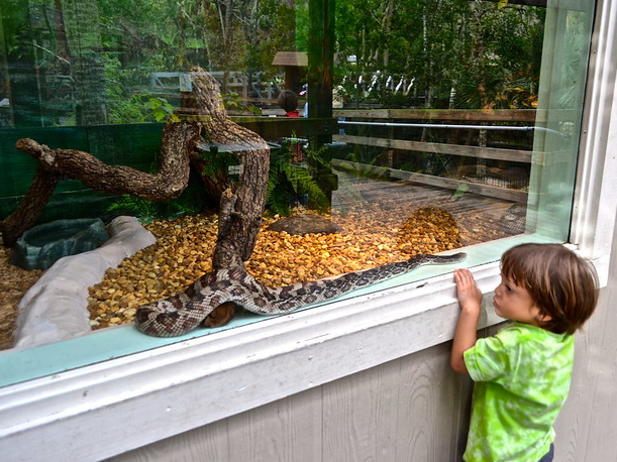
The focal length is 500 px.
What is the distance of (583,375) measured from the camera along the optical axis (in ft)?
6.65

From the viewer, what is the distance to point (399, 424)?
153 centimetres

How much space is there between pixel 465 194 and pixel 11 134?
83.3 inches

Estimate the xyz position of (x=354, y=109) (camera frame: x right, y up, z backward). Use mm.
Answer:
(265, 694, -2858)

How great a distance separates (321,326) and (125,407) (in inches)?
19.8

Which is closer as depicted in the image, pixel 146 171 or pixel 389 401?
pixel 389 401

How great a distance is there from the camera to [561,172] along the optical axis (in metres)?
1.93

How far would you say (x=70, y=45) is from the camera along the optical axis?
6.72 ft

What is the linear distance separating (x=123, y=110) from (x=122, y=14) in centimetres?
40

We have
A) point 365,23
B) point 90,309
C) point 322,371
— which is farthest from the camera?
point 365,23

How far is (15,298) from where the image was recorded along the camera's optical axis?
5.24 ft

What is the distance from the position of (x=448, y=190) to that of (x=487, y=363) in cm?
148

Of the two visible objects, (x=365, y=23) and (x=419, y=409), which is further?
(x=365, y=23)

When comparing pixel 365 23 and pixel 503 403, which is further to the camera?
pixel 365 23

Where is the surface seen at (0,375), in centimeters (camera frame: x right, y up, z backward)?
(-59, -28, -95)

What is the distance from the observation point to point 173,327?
1177 mm

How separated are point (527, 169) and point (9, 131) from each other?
207 cm

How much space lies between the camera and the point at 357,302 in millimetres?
1386

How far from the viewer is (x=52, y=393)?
36.5 inches

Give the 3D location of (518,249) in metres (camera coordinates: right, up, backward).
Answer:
(0.62, -0.05, -1.48)

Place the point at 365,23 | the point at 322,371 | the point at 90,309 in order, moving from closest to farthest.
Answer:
the point at 322,371, the point at 90,309, the point at 365,23

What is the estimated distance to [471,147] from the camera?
8.21ft

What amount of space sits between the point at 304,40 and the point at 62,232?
164cm
